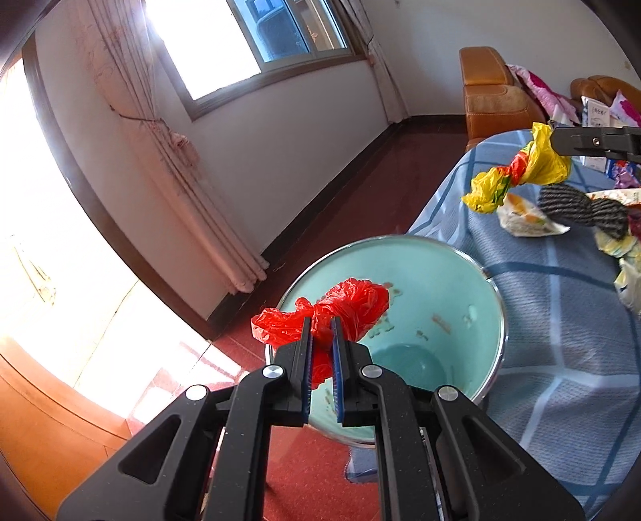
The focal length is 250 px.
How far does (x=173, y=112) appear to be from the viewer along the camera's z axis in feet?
2.39

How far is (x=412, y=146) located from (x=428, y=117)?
63.4cm

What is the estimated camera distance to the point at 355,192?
5.376ft

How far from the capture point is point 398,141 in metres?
2.08

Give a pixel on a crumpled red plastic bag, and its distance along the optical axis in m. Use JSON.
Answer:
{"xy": [353, 305], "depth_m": 0.145}

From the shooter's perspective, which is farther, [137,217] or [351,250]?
[137,217]

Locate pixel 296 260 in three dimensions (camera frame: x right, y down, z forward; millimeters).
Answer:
(-131, -18, 1330)

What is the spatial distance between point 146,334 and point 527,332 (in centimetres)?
197.4

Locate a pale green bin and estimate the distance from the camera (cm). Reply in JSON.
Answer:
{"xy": [473, 289], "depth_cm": 21.3}

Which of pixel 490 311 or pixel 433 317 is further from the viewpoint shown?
pixel 433 317

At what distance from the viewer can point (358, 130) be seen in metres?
1.77

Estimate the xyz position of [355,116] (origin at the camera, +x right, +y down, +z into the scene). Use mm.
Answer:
(272, -1179, 1712)

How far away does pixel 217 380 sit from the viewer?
944 mm

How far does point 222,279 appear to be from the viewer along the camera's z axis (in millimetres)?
1055

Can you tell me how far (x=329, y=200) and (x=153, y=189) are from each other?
1.12m

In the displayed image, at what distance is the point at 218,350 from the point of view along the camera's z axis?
106.3 cm

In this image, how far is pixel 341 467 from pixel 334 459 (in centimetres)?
3.4

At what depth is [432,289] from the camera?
28.5 centimetres

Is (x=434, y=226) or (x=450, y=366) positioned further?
(x=434, y=226)

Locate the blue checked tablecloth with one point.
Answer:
(541, 313)
